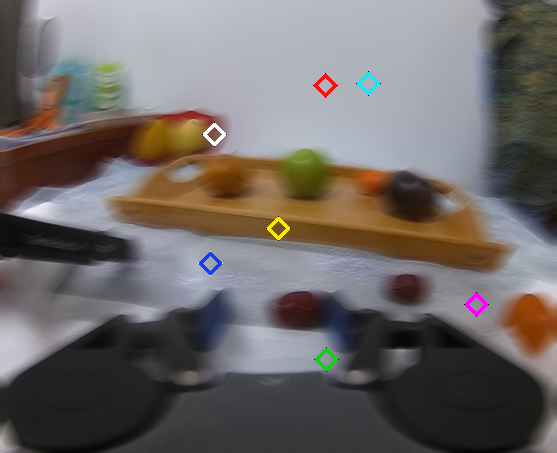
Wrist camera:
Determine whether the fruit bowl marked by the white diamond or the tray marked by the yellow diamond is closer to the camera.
tray
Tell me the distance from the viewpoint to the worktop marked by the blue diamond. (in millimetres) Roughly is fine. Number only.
209
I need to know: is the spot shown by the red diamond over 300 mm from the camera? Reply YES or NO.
YES
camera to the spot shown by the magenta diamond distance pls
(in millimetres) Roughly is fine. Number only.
163
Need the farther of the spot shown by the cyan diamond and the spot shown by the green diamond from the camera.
spot shown by the cyan diamond
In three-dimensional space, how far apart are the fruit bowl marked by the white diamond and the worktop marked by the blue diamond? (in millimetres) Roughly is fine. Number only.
430
